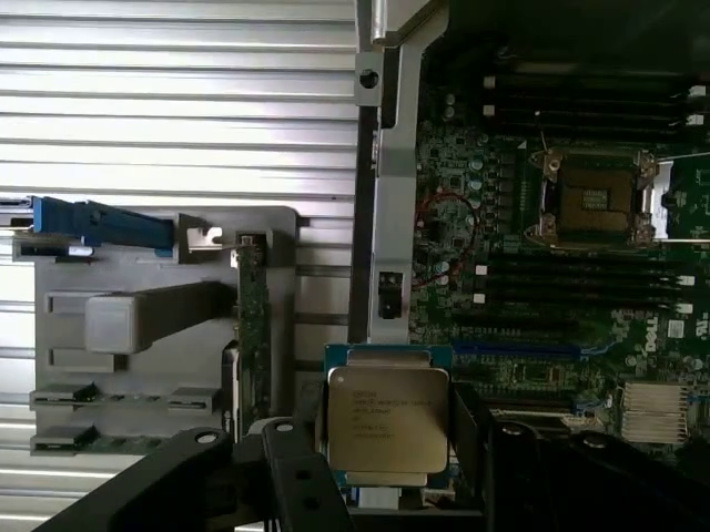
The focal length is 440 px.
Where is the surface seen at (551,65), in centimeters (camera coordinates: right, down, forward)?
(14.9, -15.5, 32.6)

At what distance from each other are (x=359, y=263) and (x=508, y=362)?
14.0 cm

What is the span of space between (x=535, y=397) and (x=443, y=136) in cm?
21.5

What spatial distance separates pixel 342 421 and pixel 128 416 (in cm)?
29.0

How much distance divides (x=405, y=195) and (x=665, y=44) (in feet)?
0.776

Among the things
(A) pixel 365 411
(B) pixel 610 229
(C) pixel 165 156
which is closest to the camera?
(A) pixel 365 411

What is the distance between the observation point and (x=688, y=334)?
1.092 ft

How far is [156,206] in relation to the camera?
35.6 centimetres

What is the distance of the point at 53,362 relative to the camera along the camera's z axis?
0.344 m

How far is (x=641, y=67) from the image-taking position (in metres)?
0.315

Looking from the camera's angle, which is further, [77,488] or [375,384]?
[77,488]

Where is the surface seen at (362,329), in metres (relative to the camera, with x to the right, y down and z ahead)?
(0.006, 0.045, 0.334)

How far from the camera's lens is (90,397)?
13.54 inches

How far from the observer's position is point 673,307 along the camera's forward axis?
0.330m

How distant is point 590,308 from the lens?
0.334 m

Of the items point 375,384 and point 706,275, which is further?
point 706,275

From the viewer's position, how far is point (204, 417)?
1.113ft
